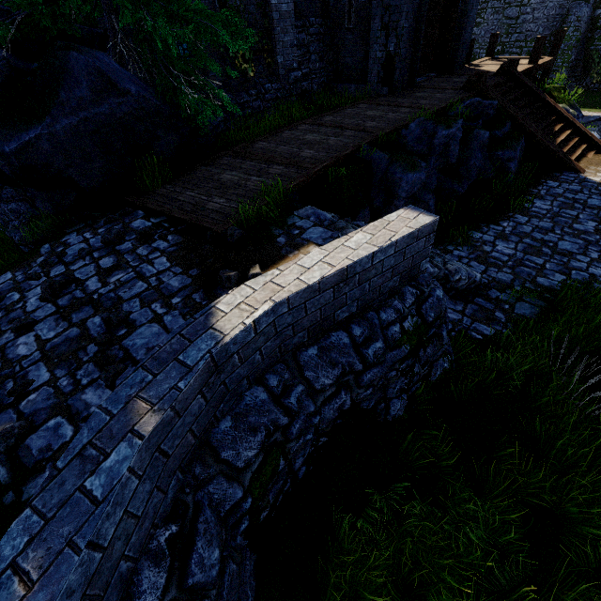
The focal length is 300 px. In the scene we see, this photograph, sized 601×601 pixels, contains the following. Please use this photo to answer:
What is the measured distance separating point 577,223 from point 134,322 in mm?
10248

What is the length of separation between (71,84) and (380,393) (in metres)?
6.53

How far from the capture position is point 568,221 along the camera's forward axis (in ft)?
25.7

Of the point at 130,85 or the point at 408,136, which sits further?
the point at 408,136

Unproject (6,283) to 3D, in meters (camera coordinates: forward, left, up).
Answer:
(4.53, 4.44, 0.26)

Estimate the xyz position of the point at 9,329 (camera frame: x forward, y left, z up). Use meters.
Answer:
(3.66, 3.54, -0.35)

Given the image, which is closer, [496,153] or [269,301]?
[269,301]

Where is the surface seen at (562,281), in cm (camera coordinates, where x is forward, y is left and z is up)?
(625, -546, 40)

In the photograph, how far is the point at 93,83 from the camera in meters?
4.87

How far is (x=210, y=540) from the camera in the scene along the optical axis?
2234 millimetres

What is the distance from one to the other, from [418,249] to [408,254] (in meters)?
0.17

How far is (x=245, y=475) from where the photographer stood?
8.75ft

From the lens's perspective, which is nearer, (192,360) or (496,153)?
(192,360)

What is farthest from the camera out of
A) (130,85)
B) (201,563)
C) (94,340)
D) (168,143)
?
(168,143)

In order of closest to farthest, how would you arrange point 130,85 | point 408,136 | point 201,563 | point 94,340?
point 201,563, point 94,340, point 130,85, point 408,136

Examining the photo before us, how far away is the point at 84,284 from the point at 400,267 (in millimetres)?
4225

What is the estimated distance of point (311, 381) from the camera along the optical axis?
10.4 feet

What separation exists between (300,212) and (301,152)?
2921 millimetres

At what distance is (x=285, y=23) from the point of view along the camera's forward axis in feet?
33.6

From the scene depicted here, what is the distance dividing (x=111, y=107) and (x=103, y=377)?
187 inches

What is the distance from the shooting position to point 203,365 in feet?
7.33

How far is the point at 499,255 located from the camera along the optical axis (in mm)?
7012

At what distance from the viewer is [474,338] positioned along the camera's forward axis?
5363mm
